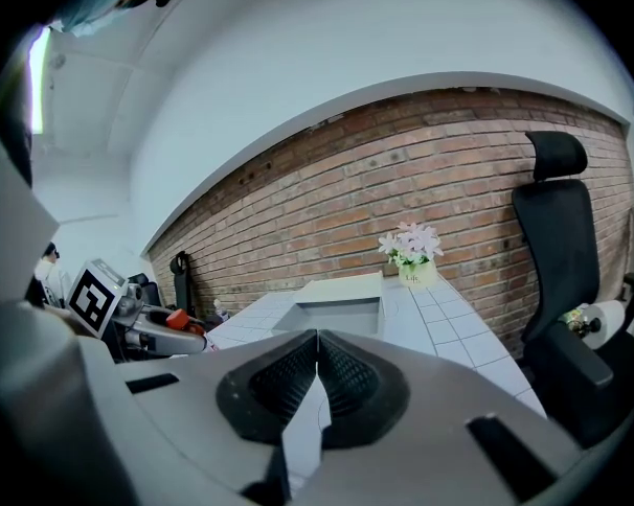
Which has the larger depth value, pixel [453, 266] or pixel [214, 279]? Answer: Pixel [214, 279] is the more distant one.
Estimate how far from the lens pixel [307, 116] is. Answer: Its depth is about 49 cm.
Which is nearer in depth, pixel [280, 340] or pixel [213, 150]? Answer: Pixel [280, 340] is closer.
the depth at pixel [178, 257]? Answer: Its depth is about 108 cm.
